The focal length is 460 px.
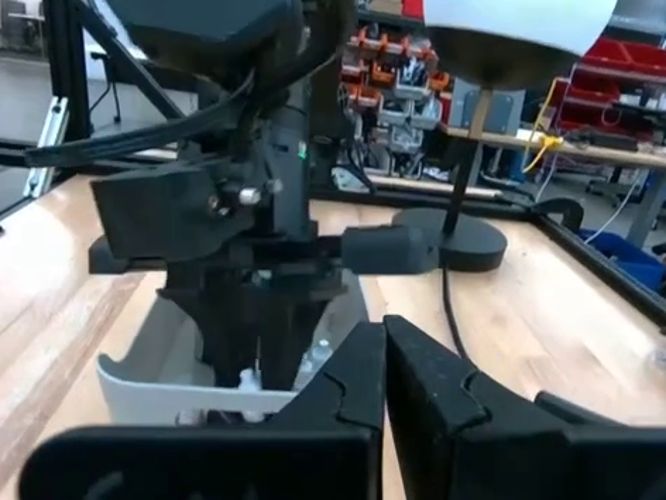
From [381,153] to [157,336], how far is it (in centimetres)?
209.9

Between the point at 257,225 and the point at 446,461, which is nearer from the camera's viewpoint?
the point at 446,461

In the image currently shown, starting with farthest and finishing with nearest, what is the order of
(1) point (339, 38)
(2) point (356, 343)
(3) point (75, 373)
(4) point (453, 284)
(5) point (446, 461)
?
1. (4) point (453, 284)
2. (3) point (75, 373)
3. (1) point (339, 38)
4. (2) point (356, 343)
5. (5) point (446, 461)

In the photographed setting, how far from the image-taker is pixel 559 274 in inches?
22.84

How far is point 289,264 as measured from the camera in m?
0.217

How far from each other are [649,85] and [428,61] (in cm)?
261.0

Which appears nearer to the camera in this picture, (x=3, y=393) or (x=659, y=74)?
(x=3, y=393)

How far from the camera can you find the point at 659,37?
4323 mm

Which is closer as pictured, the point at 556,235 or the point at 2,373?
the point at 2,373

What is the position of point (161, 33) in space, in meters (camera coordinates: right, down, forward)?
(-0.056, -0.071, 0.150)

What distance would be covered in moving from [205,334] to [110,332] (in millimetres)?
168

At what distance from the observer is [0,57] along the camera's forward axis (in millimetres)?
4090

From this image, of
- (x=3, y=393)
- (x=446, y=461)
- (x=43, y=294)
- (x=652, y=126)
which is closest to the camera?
(x=446, y=461)

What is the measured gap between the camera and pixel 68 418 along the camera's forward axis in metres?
0.280

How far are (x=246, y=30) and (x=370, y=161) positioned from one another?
2228 millimetres

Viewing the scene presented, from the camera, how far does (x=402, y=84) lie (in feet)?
7.090

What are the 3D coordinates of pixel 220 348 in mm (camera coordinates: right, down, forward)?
(-56, 50, 232)

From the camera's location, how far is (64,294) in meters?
0.397

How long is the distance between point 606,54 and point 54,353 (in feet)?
14.177

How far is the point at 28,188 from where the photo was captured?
1.937ft

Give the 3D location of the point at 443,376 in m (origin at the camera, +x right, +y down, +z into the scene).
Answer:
(0.017, 0.020, 0.072)

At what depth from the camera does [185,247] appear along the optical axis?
0.168m

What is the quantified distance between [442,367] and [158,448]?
0.169 feet
